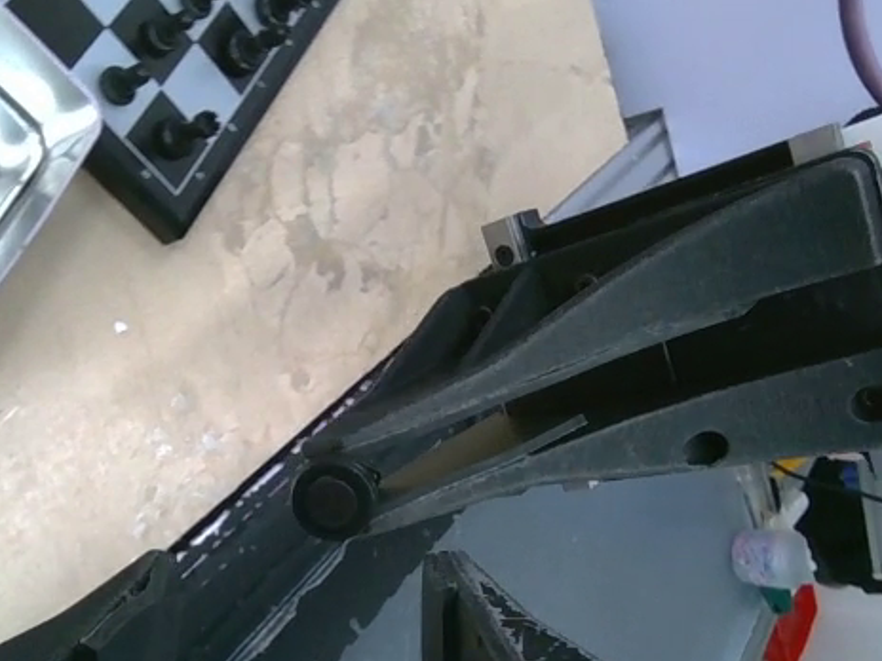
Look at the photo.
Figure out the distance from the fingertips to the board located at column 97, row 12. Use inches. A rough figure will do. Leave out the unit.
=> 11
